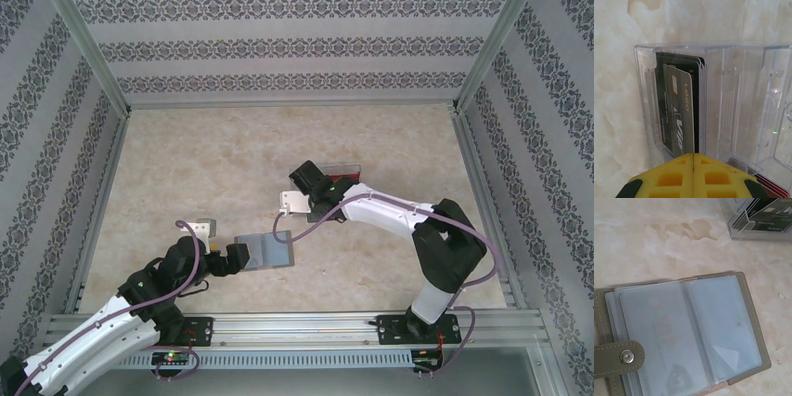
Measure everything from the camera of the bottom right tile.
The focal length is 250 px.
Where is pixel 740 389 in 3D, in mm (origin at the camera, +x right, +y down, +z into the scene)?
(44, 86, 233)

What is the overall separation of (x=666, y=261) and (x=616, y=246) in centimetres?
4.9

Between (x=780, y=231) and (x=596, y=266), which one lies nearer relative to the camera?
(x=596, y=266)

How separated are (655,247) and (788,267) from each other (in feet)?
0.62

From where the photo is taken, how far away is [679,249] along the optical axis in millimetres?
248

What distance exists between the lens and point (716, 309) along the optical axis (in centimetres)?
23.6

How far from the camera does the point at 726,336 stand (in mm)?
232

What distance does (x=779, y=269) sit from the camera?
1.048ft

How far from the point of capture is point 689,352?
20.7cm

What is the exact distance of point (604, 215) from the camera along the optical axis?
21.8cm

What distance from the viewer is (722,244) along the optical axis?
0.925 ft

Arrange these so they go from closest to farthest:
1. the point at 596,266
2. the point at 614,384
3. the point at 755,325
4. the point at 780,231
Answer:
the point at 614,384 → the point at 596,266 → the point at 755,325 → the point at 780,231

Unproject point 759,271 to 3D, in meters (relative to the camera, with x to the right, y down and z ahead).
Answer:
(0.078, -0.031, 0.299)

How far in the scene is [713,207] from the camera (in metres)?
0.29

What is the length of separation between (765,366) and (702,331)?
82 mm

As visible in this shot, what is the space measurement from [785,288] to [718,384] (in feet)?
0.52

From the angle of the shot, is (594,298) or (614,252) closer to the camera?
(594,298)

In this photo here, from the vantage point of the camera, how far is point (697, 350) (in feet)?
0.69

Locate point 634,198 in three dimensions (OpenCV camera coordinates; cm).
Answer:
(-5.8, -9.7, 24.0)

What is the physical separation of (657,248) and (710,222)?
81 mm

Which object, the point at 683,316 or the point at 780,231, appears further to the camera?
the point at 780,231

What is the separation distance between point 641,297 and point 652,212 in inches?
3.78

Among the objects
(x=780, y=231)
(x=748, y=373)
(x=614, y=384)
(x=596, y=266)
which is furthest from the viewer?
(x=780, y=231)
